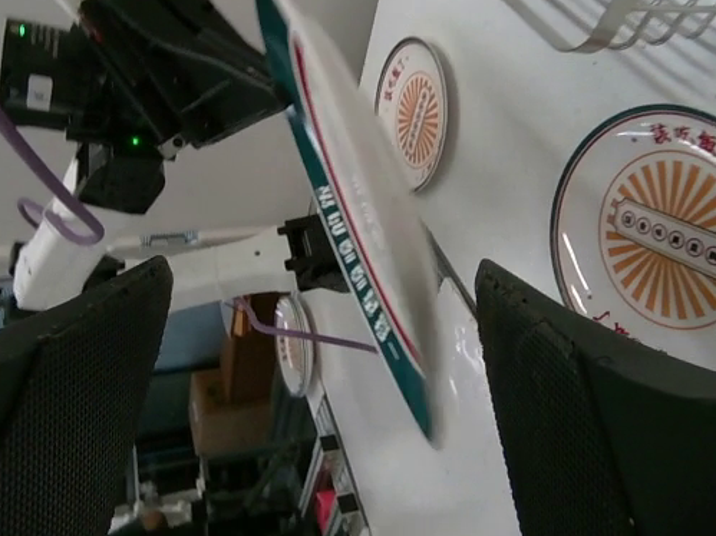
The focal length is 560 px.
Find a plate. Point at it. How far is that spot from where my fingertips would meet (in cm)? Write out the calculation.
Where the fingertips would meet: pixel (322, 267), depth ≈ 14.9 cm
Plate: pixel (411, 99), depth ≈ 66.9 cm
Forward = object depth - fingertip depth = 66.9 - 14.9 = 52.0 cm
Right of the fingertips ≈ 8.3 cm
Down from the fingertips ≈ -14.2 cm
Total distance = √(forward² + right² + down²) = √(52.0² + 8.3² + (-14.2)²) = 54.5 cm
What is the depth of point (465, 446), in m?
0.59
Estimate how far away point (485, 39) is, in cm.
53.6
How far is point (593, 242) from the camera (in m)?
0.41
